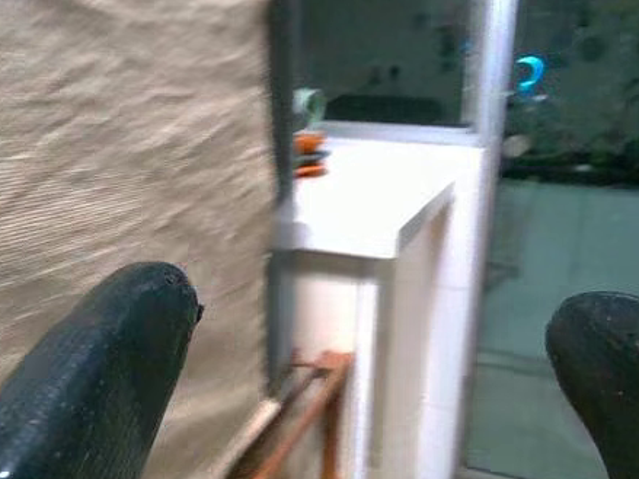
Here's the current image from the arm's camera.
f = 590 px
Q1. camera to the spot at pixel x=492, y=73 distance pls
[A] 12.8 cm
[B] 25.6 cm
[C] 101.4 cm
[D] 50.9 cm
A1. C

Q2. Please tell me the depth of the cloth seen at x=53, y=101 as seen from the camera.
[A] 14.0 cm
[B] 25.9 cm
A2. B

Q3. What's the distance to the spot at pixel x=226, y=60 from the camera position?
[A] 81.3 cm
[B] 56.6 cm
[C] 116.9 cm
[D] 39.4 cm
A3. D

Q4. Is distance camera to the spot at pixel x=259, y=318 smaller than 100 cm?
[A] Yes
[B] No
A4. A

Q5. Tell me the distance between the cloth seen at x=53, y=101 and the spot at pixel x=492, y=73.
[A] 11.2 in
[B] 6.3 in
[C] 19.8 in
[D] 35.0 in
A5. D

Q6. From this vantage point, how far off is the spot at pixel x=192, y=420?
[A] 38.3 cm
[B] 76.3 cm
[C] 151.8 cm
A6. A

